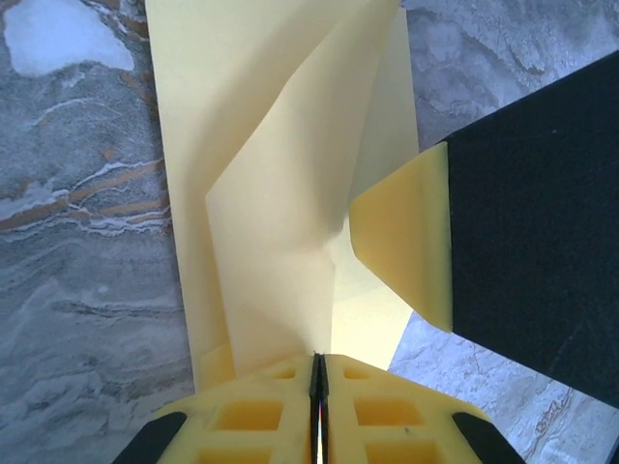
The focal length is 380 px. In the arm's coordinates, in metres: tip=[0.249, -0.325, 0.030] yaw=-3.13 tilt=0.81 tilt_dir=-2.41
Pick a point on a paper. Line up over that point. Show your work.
Paper: at (280, 87)
Spot straight below the gripper: (284, 360)
Offset right in the picture ≈ -0.003 m
Offset up in the picture ≈ 0.076 m
Picture right, in the arm's axes = (cos(yaw), sin(yaw)) = (cos(-3.13), sin(-3.13)) = (-1.000, -0.012)
Picture up, in the arm's axes = (-sin(yaw), cos(yaw)) = (0.012, -1.000)
Move = offset right × picture right + offset up × picture up = -0.003 × (-1.000, -0.012) + 0.076 × (0.012, -1.000) = (0.004, -0.076) m
Goal = tip + move = (0.249, -0.325) + (0.004, -0.076) = (0.253, -0.401) m
Distance to move = √(0.004² + (-0.076)²) = 0.076 m
Lined up to begin with (within 0.02 m)? 0.076 ≥ 0.02, so no
